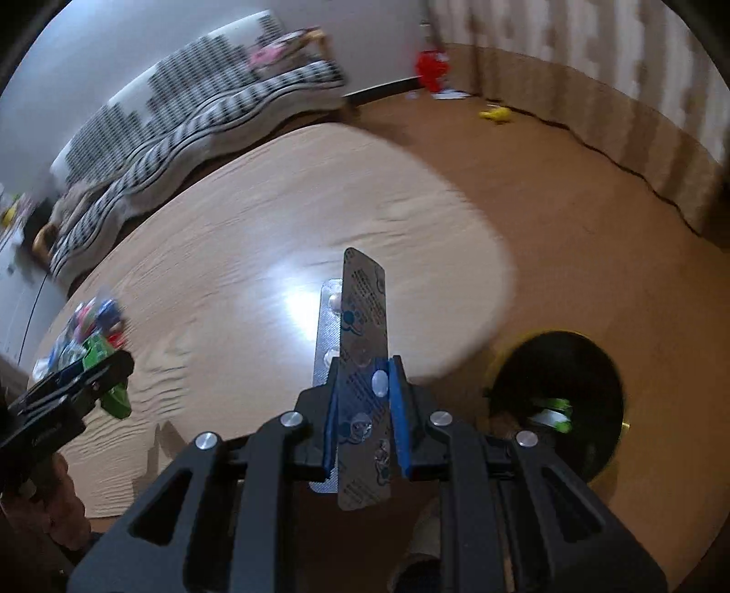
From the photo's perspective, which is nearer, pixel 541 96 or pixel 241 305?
pixel 241 305

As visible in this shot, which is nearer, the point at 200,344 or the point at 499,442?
the point at 499,442

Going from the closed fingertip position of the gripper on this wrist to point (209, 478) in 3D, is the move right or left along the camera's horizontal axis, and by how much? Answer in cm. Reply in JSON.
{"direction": "left", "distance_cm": 4.0}

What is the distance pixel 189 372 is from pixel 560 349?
19.65 inches

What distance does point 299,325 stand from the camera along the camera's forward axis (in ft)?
0.698

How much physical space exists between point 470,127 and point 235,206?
1368mm

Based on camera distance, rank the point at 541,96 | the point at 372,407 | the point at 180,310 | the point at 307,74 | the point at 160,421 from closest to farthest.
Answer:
the point at 372,407 < the point at 160,421 < the point at 180,310 < the point at 307,74 < the point at 541,96

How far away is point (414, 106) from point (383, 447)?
76.00 inches

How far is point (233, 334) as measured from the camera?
0.223m

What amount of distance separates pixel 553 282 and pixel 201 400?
0.801m

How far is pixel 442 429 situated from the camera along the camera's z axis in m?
0.074

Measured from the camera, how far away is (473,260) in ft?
0.696

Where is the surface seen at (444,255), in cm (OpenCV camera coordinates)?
(6.3, -3.5, 22.1)

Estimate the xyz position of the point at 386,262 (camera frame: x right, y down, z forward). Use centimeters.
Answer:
(1.6, -2.9, 22.9)

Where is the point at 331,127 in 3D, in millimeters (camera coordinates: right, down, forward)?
(-63, -307, 431)

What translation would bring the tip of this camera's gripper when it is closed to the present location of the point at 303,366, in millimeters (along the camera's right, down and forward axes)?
(-46, 12, 63)

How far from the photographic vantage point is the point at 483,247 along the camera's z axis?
0.217m

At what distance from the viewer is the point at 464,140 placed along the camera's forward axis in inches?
44.27

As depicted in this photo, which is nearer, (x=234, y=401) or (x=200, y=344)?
(x=234, y=401)

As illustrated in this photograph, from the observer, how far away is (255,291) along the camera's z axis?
0.800 feet

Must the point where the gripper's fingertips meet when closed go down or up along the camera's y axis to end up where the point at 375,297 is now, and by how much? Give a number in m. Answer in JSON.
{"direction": "up", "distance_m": 0.037}

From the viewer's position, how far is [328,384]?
0.097 m

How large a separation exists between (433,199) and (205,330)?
0.255 m

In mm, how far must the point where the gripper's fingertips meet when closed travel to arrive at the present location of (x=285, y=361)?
93

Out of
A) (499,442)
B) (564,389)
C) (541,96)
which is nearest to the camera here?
(499,442)

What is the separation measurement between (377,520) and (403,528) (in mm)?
57

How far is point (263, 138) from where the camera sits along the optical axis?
905 millimetres
